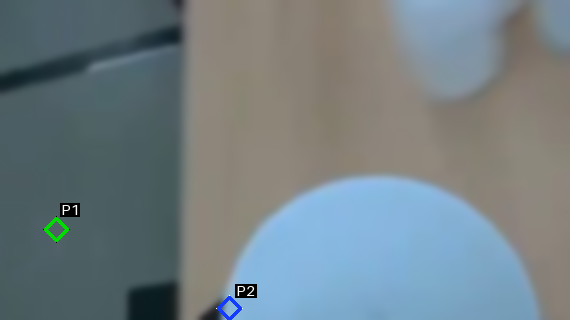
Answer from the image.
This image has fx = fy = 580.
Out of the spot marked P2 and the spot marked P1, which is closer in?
spot marked P2
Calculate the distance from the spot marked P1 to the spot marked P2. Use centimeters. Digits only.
151.0
